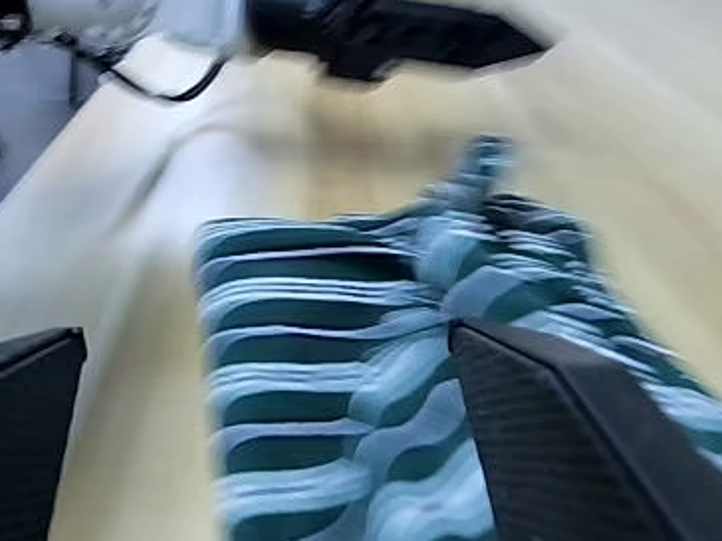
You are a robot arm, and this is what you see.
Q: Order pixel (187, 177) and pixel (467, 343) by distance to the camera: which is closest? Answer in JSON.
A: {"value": "pixel (467, 343)"}
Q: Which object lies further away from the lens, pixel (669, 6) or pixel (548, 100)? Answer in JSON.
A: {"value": "pixel (669, 6)"}
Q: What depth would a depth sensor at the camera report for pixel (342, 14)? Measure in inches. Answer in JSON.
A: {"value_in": 11.9}
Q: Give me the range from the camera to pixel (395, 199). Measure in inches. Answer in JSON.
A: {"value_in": 12.0}
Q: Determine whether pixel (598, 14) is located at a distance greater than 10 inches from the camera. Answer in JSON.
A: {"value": true}
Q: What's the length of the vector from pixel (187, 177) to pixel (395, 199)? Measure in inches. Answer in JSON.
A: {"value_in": 4.9}
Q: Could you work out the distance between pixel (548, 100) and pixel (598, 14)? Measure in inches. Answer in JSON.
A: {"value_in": 6.5}
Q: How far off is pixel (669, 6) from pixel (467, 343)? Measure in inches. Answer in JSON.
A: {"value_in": 19.7}
